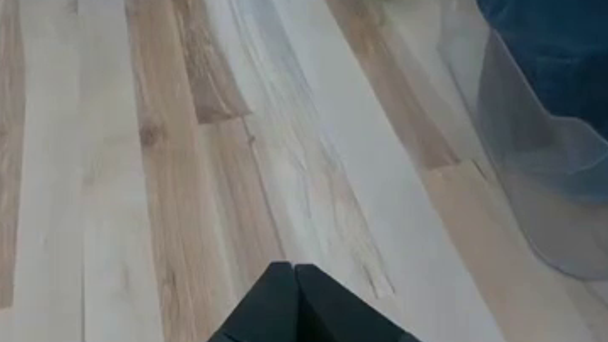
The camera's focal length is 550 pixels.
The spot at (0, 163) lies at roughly 388 mm from the camera.
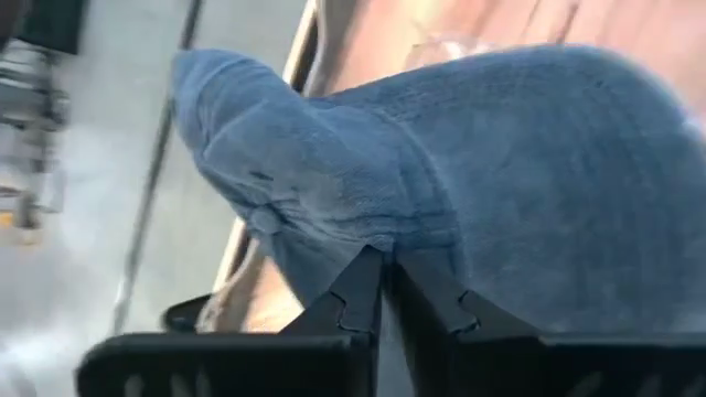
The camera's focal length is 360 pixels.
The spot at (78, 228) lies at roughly 2221 mm from the camera.
